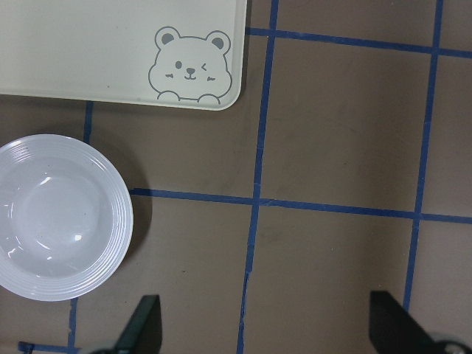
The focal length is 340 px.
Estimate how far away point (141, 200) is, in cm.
48.9
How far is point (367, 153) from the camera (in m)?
0.49
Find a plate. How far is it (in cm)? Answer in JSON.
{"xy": [60, 217], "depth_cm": 48.0}
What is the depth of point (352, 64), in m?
0.49
